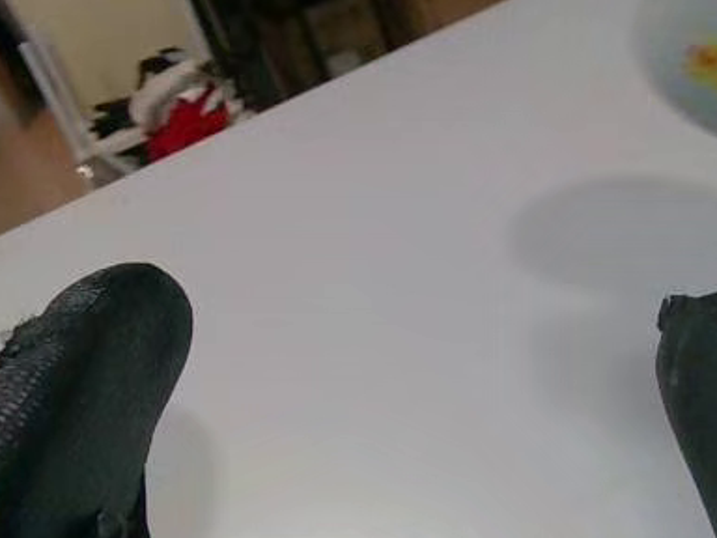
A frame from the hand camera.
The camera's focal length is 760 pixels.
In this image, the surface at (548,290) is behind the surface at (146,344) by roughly 244 mm.
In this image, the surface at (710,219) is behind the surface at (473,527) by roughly 80 mm.
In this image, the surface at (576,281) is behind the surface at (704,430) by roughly 237 mm.
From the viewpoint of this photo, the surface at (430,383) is 306 mm away.
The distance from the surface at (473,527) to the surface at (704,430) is 170 mm.
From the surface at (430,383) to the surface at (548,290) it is 68 mm.
